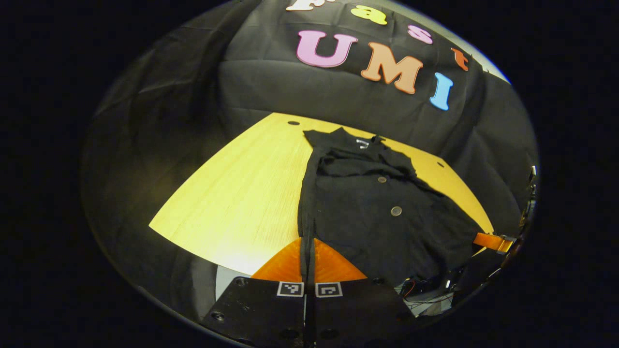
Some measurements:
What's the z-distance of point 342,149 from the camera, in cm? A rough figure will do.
Around 40 centimetres.
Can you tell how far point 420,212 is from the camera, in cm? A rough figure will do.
Around 26 centimetres.
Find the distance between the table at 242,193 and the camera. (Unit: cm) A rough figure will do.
Around 26 centimetres.
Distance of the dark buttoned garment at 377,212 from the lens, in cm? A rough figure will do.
Around 26 centimetres.
